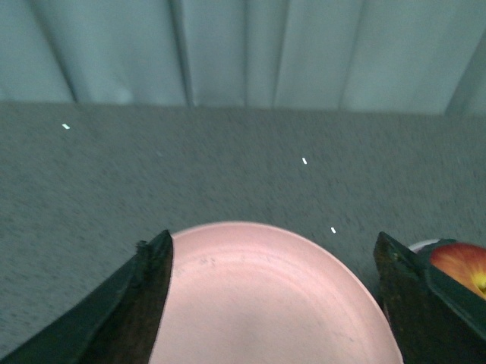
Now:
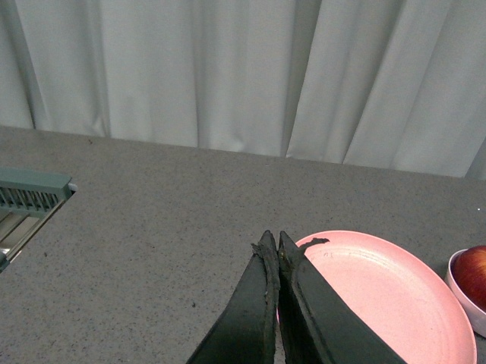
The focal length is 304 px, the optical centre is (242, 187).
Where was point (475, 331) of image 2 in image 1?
out of view
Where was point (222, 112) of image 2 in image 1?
[87, 47]
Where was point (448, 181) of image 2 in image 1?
[419, 122]
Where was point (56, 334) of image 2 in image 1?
out of view
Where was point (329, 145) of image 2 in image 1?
[249, 82]
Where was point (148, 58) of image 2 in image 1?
out of view
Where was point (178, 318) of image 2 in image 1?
out of view
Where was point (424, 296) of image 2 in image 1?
[348, 331]
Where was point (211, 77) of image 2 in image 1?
out of view
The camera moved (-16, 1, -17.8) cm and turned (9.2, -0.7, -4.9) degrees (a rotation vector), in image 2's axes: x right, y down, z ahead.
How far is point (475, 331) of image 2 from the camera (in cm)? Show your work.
In image 1: out of view, so can't triangulate
Depth by eye ≈ 35.9 cm
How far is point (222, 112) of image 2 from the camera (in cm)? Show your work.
In image 1: (87, 47)
Lens distortion: small
Corrected for the turn = (87, 47) rotated by (-9.2, 0.7, 4.9) degrees = (110, 92)
Shift in x = 110 - 222 = -112 px
Pixels from centre = 110 - 242 = -132 px
Depth = (focal length · move right - pixels from centre · move ahead) / shift = (304 · (-16) - (-132) · (-17.8)) / (-112) = (-4864 - 2349.6) / (-112) = -7213.6 / (-112) = 64.4 cm
